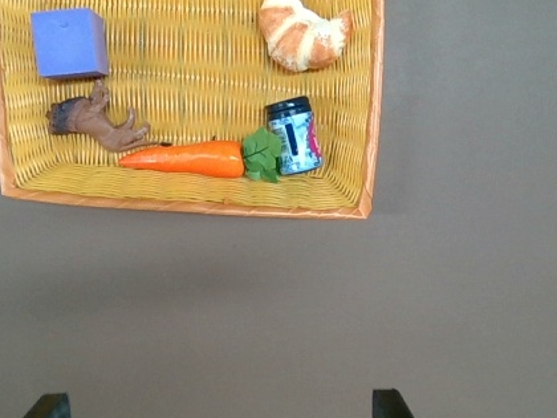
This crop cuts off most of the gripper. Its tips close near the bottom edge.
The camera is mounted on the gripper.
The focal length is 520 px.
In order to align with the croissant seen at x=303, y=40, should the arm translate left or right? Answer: For the croissant seen at x=303, y=40, it's right.
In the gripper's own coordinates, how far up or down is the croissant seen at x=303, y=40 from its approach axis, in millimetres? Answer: It's 191mm up in the gripper's frame.
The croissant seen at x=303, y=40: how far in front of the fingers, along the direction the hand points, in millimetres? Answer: Around 383mm forward.
